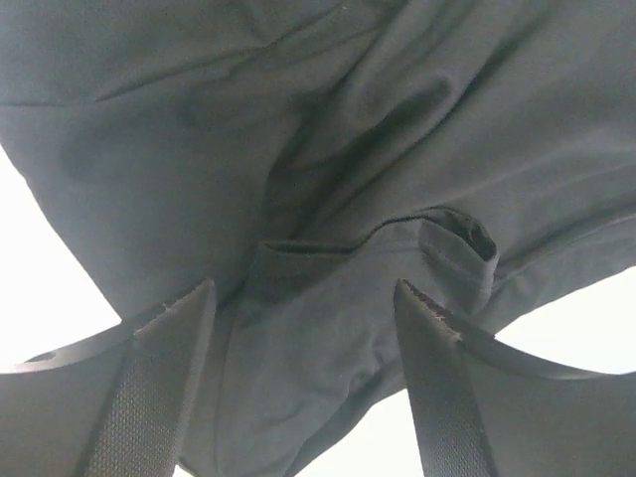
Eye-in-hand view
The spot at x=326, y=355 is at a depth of 8.3 in.
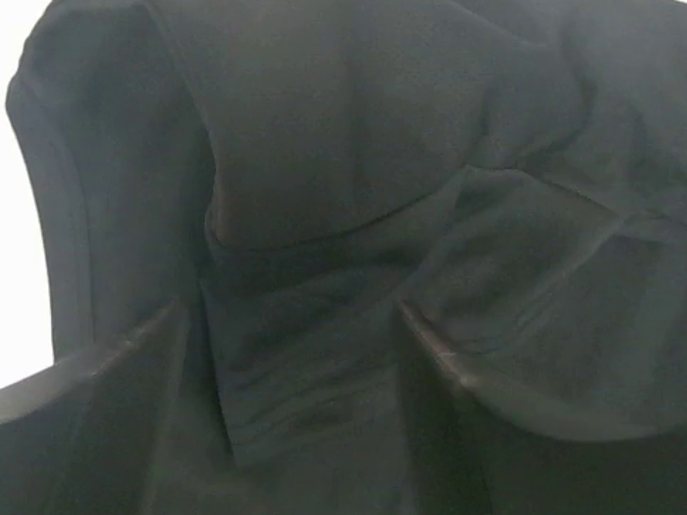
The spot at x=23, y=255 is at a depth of 6.4 in.
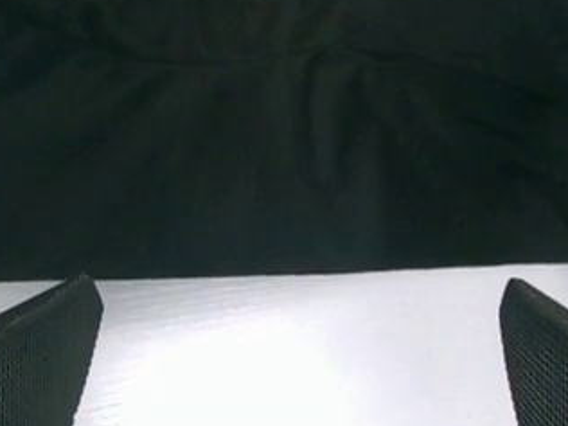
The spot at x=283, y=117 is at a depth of 13.9 in.
